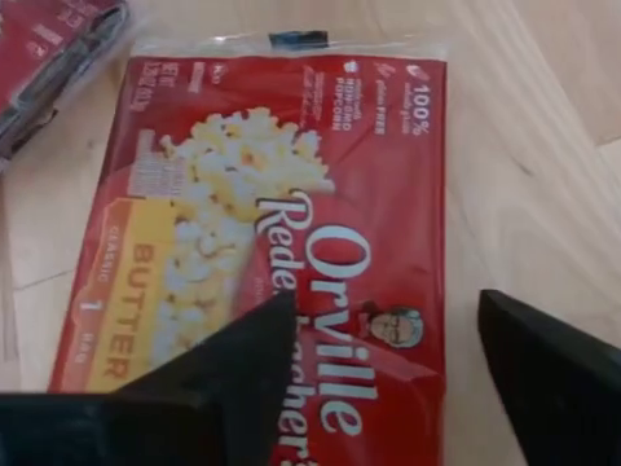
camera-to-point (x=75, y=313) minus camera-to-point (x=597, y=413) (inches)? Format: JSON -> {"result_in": 2.2}
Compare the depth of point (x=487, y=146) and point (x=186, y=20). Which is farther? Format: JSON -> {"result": "point (x=186, y=20)"}
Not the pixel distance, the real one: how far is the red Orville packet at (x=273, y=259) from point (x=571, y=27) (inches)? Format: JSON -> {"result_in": 4.8}
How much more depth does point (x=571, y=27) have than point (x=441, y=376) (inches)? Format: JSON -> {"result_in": 1.2}
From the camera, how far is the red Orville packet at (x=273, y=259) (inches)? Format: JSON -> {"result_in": 4.4}
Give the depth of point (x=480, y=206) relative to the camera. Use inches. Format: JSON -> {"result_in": 4.7}
